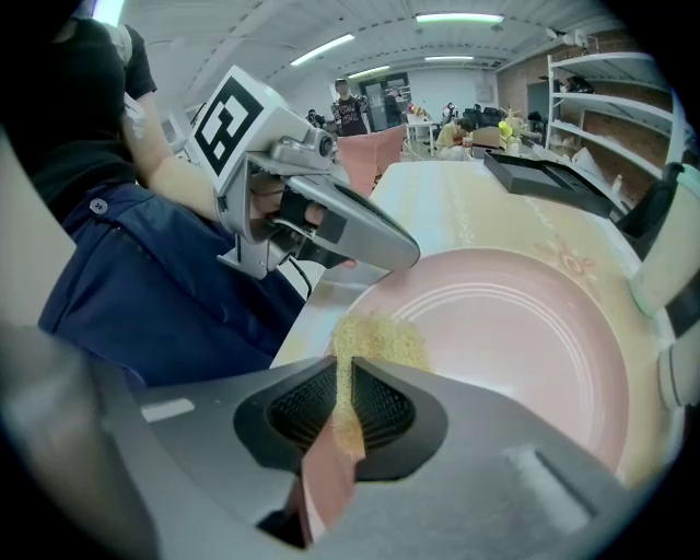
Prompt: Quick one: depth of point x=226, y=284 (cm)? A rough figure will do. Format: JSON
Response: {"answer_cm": 18}

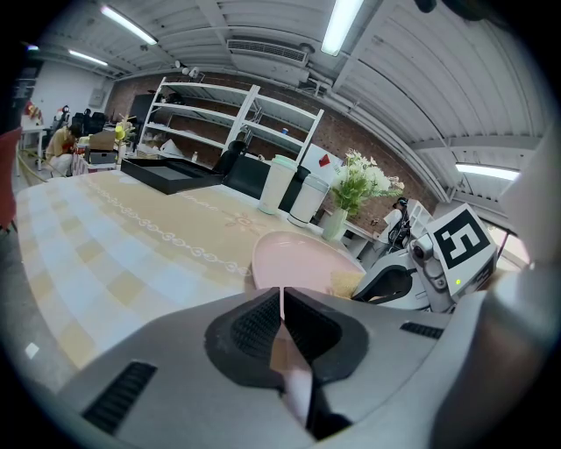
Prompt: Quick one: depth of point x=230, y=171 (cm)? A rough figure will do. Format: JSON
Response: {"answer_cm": 127}

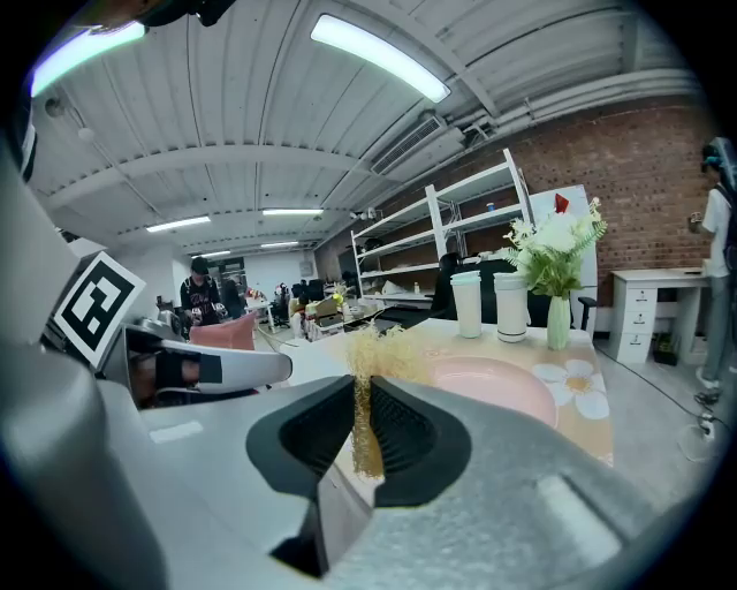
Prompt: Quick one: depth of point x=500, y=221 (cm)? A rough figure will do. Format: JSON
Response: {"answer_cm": 169}

